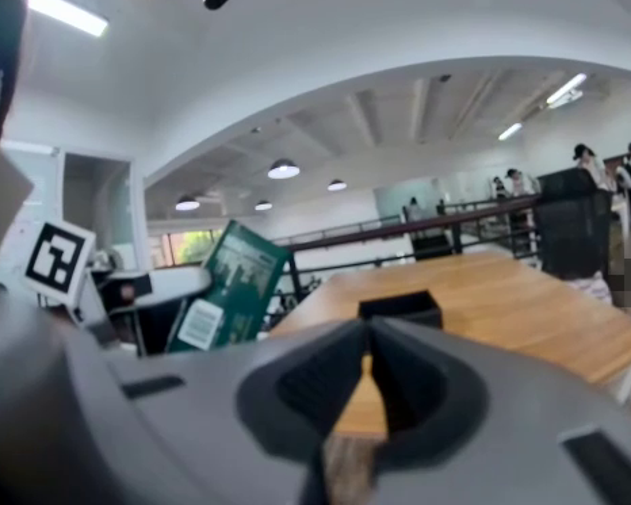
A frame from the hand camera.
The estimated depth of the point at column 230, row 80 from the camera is 1.608 meters.
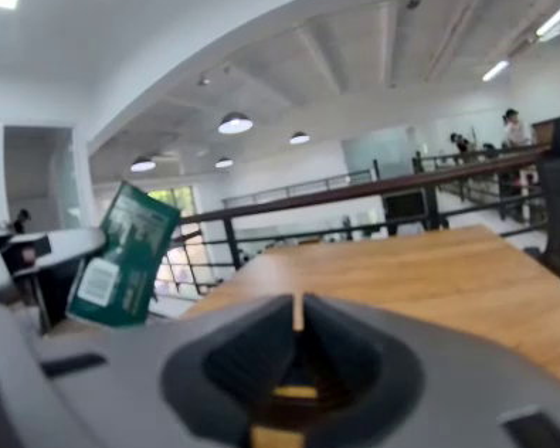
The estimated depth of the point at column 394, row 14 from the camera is 2.085 meters.
